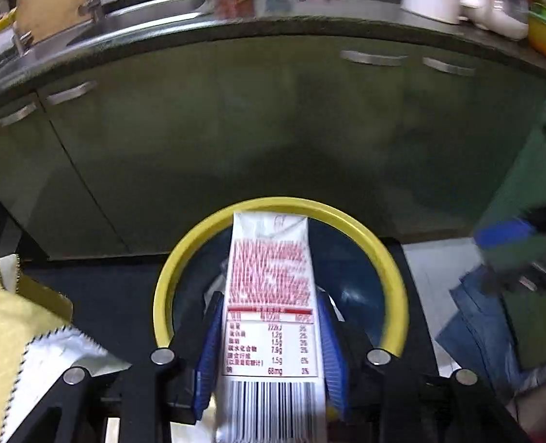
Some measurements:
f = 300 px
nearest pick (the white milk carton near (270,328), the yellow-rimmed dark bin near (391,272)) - the white milk carton
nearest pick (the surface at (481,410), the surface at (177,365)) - the surface at (481,410)
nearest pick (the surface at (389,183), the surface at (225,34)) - the surface at (225,34)
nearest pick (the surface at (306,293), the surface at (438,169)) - the surface at (306,293)
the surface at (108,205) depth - 766 mm
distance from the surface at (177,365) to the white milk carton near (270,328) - 39 mm
